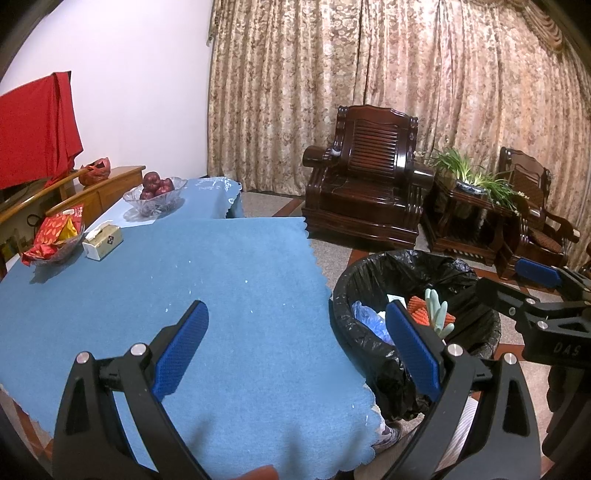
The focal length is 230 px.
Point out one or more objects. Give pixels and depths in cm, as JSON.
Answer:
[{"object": "dark wooden armchair", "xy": [369, 185], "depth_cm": 166.1}, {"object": "black bag", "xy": [417, 264], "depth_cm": 48.5}, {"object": "pale green glove", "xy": [436, 314], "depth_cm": 37.6}, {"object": "potted plant", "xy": [473, 181], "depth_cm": 129.0}, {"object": "tissue box", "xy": [102, 242], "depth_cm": 45.7}, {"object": "blue tablecloth", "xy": [185, 277], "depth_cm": 43.9}]

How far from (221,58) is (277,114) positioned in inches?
42.89

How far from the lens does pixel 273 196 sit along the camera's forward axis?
7.722 feet

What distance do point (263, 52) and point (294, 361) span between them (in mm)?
2618

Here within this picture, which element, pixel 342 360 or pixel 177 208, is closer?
pixel 342 360

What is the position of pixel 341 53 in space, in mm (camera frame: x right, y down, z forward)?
(409, -1739, 1524)

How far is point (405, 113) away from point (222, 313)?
210.9cm

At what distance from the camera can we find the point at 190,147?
217.6 centimetres

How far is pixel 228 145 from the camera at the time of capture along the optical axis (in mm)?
2364

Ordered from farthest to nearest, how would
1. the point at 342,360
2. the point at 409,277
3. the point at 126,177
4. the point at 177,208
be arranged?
1. the point at 126,177
2. the point at 177,208
3. the point at 409,277
4. the point at 342,360

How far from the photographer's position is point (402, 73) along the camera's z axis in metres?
1.453

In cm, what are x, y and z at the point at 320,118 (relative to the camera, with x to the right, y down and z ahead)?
(22.4, -119.1, 194.1)

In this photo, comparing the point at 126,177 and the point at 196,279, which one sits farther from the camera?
the point at 126,177

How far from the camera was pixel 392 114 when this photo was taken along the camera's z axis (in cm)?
158.1

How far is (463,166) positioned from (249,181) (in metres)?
2.138

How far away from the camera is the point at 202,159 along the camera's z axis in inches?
95.62

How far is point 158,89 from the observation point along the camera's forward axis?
4.845 feet

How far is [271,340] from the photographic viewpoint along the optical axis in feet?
1.072
